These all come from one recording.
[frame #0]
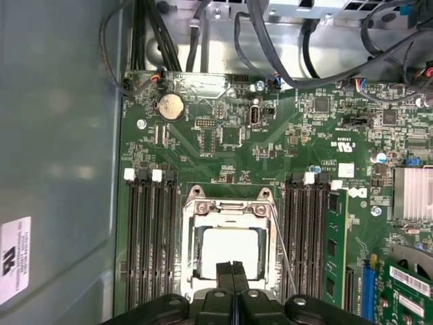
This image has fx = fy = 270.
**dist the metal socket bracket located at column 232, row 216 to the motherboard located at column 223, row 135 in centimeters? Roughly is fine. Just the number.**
6

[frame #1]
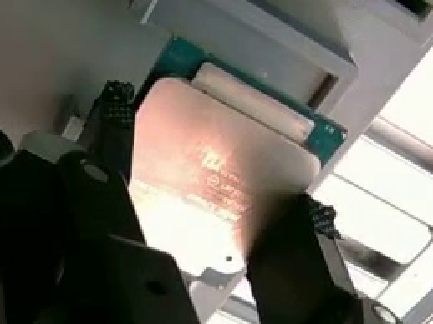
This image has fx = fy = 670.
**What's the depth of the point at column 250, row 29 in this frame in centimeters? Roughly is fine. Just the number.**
17

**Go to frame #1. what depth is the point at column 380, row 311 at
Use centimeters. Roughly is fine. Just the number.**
12

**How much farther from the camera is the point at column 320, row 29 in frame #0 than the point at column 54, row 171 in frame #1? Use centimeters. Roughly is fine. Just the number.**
12

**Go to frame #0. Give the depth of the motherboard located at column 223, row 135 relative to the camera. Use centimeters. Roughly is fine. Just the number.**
22

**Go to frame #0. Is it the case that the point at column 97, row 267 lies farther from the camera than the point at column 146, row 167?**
no

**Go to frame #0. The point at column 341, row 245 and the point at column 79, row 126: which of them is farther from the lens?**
point at column 341, row 245

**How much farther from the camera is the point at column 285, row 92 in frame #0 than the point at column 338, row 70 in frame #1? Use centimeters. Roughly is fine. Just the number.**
5

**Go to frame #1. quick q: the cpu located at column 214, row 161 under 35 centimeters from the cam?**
yes

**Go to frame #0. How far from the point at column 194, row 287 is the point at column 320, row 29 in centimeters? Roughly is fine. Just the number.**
24

